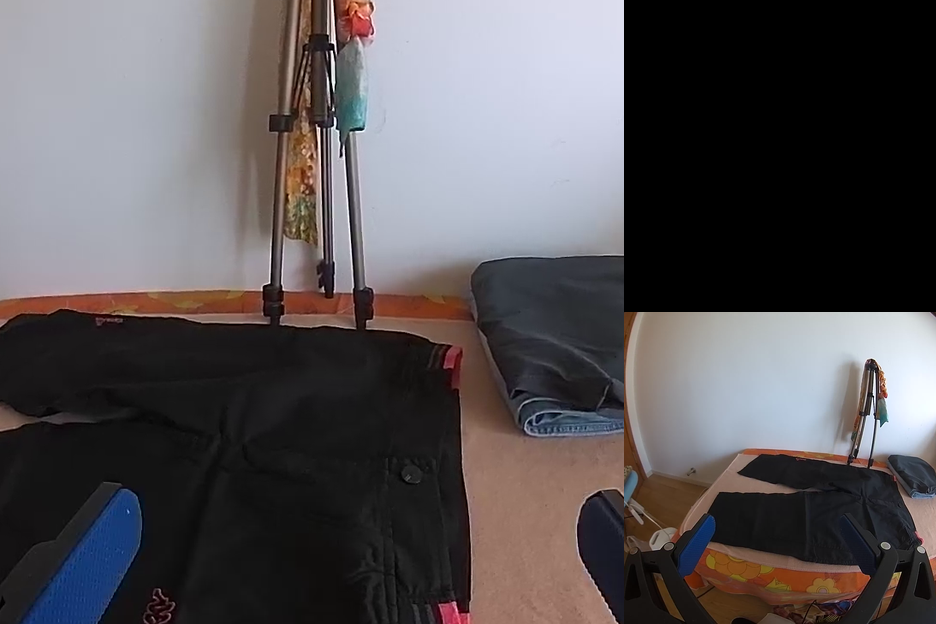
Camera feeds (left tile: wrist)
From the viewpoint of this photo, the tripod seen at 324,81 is 56 cm away.
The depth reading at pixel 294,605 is 30 cm.
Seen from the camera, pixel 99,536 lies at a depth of 9 cm.
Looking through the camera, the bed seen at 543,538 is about 34 cm away.
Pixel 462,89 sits 60 cm from the camera.
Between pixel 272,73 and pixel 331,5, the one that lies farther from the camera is pixel 272,73.
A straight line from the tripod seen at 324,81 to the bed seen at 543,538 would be 51 cm long.
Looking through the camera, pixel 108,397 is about 49 cm away.
